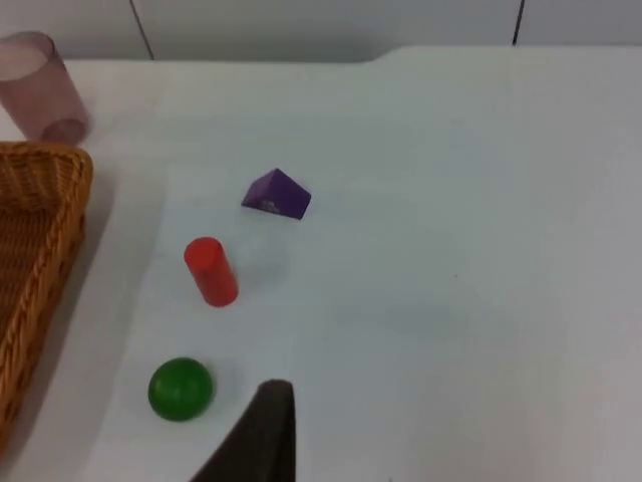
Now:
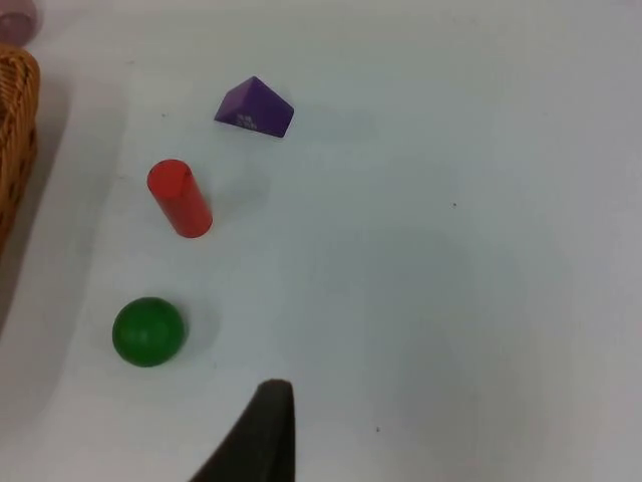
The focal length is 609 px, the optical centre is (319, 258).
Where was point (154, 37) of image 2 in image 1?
[191, 137]
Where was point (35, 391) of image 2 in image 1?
[76, 445]
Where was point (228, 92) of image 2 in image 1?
[253, 182]
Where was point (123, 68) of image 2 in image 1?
[163, 163]
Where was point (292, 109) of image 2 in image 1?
[309, 195]
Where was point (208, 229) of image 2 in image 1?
[234, 299]
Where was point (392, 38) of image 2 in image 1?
[397, 135]
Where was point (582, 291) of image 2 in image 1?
[574, 354]
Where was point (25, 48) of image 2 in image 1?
[80, 147]
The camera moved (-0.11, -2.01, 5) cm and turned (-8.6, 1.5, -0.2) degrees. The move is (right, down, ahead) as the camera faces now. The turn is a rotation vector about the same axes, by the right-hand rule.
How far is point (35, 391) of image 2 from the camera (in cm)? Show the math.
Match in image 1: (76, 445)
Lens distortion: small
With the camera's turn undone = (76, 445) rotated by (8.6, -1.5, 0.2) degrees = (65, 349)
Shift in y = 349 − 391 = -42 px
Pixels from centre = 349 − 258 = 91 px
Depth = (focal length × move down − pixels from centre × move ahead) / shift = (609 × (-2.01) − 91 × 5) / (-42) = (-1224.09 − 455) / (-42) = -1679.09 / (-42) = 40.0 cm
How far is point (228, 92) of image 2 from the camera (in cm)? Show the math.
Match in image 1: (253, 182)
Lens distortion: small
With the camera's turn undone = (253, 182) rotated by (8.6, -1.5, 0.2) degrees = (235, 86)
Shift in x = 235 − 228 = 7 px, too small to triangulate
Depth by eye ≈ 49.3 cm
